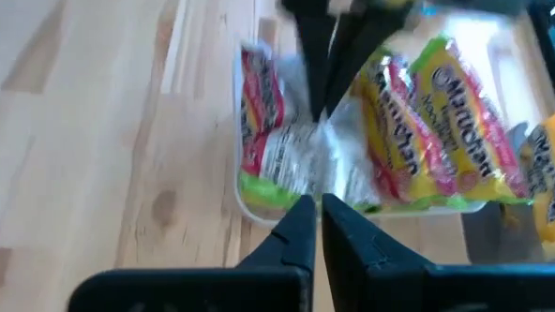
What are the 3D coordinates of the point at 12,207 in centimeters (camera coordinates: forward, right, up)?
(24.0, -20.1, -3.9)

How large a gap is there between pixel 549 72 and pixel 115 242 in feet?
1.848

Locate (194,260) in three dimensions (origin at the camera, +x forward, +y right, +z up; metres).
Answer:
(0.250, -0.067, -0.084)

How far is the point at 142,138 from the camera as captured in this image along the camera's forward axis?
10.87 inches

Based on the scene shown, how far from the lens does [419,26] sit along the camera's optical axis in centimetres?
39.0

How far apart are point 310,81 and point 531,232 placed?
20.5 centimetres

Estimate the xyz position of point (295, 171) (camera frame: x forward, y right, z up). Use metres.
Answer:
(0.193, 0.012, -0.010)

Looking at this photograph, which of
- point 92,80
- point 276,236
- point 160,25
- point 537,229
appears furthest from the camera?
point 160,25

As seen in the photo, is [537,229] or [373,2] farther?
[537,229]

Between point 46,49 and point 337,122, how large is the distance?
0.904 ft

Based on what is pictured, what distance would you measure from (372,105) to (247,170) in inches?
4.10

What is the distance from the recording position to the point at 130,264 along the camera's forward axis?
24.1 centimetres

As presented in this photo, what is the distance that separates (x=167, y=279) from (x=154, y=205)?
24.2cm

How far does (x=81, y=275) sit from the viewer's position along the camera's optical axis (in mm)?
233

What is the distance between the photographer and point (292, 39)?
1.129ft

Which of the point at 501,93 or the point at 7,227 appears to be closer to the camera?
the point at 7,227

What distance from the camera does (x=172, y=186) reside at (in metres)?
0.266

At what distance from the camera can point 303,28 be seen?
0.165 m

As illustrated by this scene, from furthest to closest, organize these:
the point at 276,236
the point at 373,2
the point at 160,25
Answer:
the point at 160,25 > the point at 373,2 > the point at 276,236

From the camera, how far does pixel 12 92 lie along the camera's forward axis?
0.270 meters

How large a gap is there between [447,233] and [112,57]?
14.64 inches

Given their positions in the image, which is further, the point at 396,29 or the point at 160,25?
the point at 160,25

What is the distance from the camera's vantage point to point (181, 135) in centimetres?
28.4
